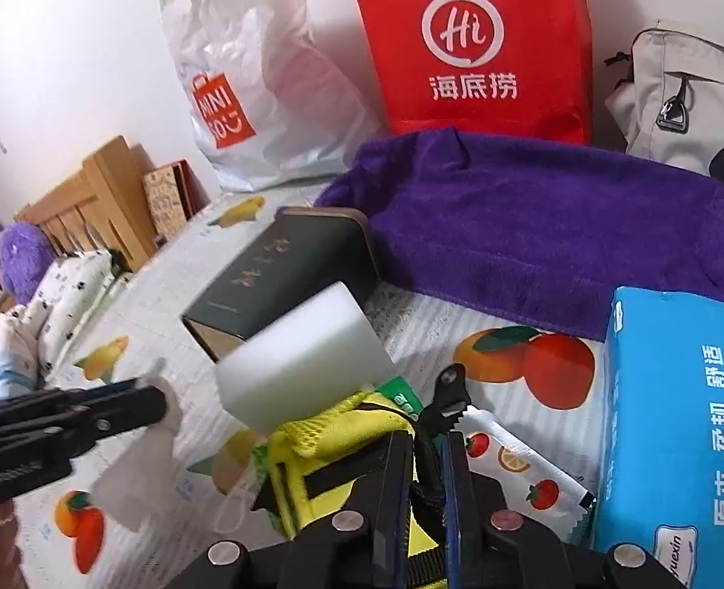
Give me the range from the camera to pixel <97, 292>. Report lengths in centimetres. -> Approx. 104.7 centimeters.
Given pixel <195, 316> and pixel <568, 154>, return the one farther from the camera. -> Pixel <568, 154>.
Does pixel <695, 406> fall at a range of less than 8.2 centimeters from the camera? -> No.
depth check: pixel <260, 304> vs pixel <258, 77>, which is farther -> Pixel <258, 77>.
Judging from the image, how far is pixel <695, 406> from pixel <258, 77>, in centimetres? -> Approx. 45.3 centimeters.
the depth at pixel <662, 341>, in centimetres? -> Approx. 13.0 centimeters.
